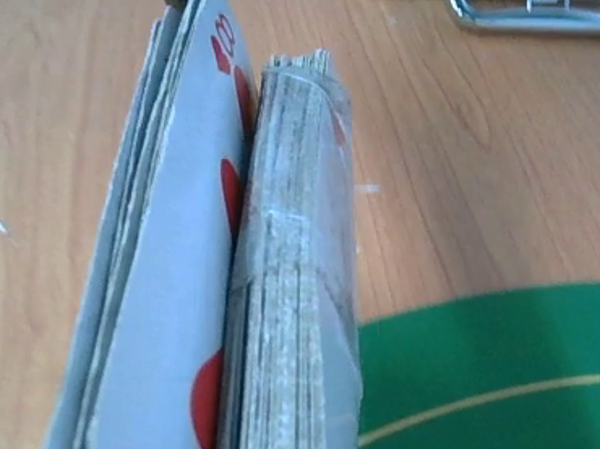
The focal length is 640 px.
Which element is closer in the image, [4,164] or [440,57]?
[4,164]

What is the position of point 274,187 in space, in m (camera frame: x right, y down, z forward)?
(-0.003, -0.004, 0.079)

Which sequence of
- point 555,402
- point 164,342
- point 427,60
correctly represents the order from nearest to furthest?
point 164,342
point 555,402
point 427,60

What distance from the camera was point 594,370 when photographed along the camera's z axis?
0.603ft

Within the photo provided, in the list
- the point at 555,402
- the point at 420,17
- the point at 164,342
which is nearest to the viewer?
the point at 164,342

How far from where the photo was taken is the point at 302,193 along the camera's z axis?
0.078 metres

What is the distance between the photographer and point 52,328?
0.202 m

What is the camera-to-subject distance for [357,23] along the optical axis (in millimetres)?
334

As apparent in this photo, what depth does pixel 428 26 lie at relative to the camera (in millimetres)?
331

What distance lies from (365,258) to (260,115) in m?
0.134

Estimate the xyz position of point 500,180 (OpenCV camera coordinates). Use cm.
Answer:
(7.7, -1.7, 24.7)

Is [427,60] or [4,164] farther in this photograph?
[427,60]

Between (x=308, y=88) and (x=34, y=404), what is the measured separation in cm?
13.9

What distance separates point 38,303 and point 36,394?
0.035 m

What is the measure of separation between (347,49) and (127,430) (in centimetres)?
28.9

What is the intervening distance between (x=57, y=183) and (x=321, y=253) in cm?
20.5

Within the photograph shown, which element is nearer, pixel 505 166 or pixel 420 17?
pixel 505 166

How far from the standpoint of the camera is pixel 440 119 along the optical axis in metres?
0.275

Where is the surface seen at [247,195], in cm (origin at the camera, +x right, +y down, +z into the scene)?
(-0.7, -0.4, 8.1)

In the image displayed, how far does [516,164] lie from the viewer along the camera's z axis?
0.254 m

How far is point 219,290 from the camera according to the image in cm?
6.9

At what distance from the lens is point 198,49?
91 mm
